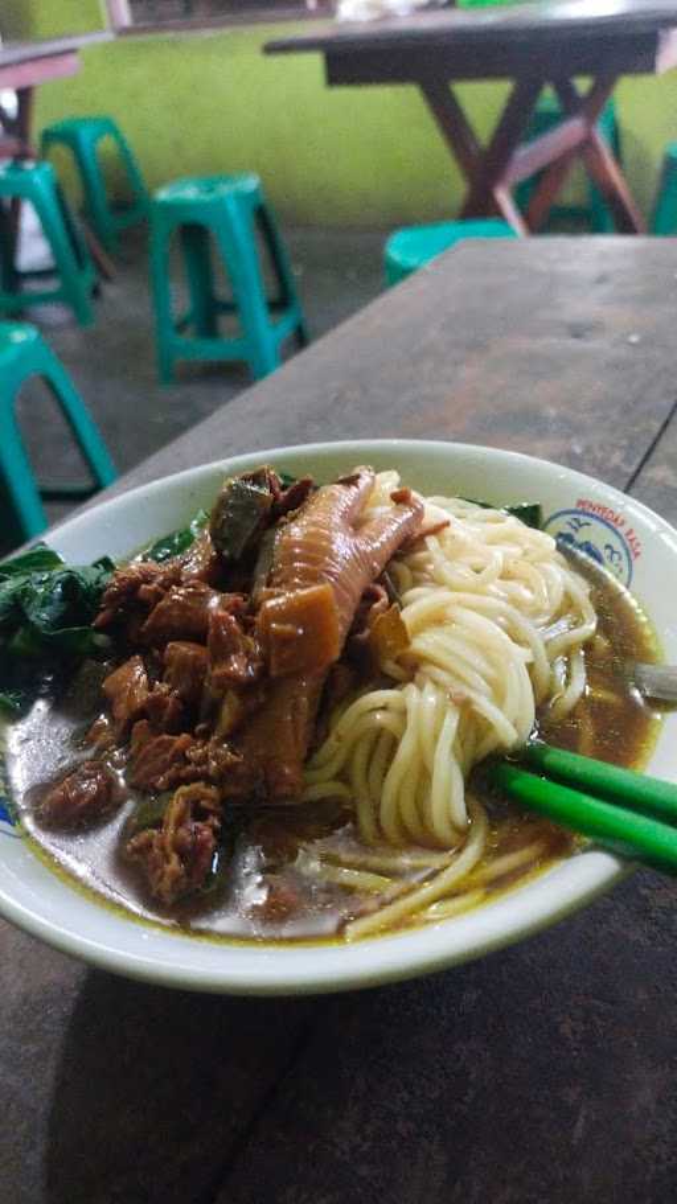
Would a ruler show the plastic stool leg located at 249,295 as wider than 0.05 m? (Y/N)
Y
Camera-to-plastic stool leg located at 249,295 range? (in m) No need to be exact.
3.0
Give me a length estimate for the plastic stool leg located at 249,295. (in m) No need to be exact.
0.4
